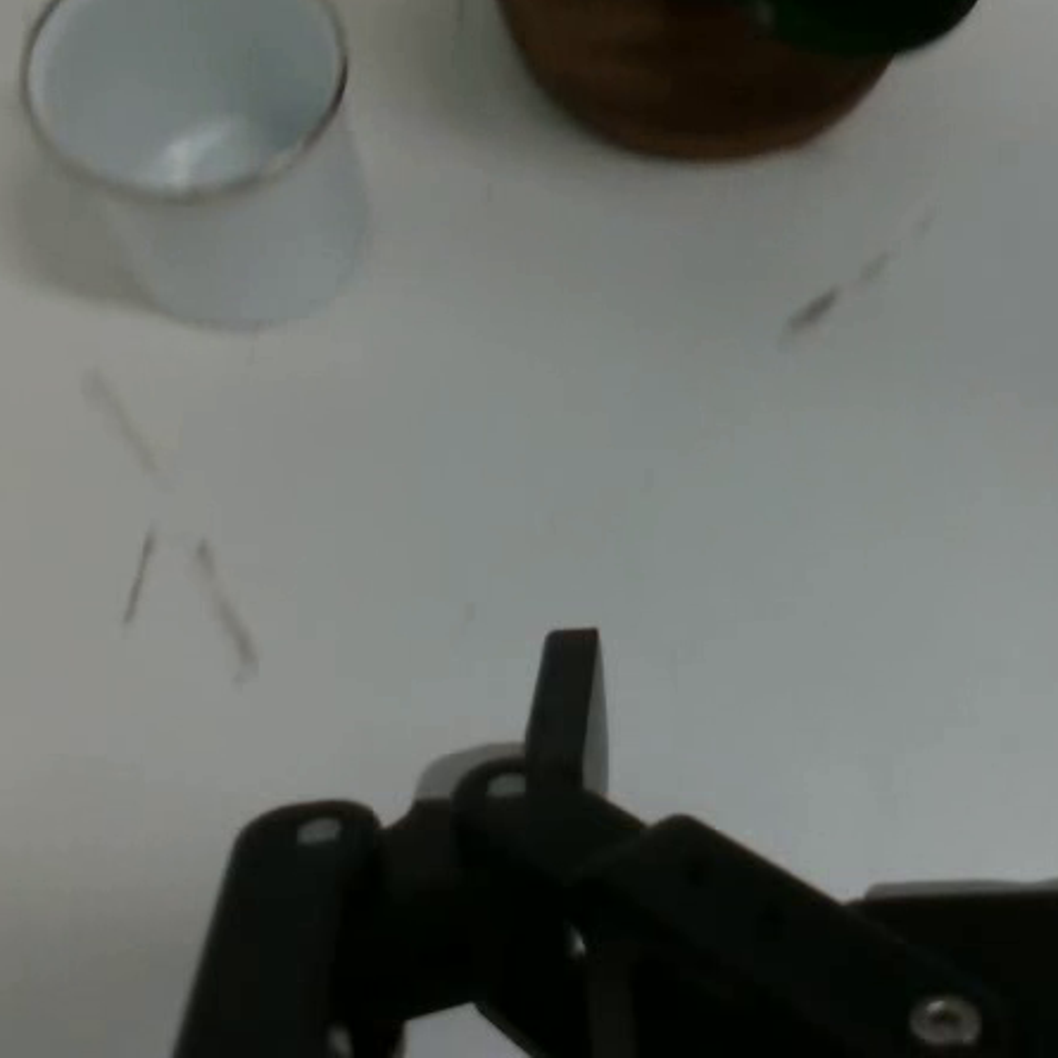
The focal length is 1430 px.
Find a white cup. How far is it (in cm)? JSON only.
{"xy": [184, 65], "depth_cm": 43.3}
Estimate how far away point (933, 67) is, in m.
0.498
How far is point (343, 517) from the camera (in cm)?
42.0
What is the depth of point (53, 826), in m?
0.381
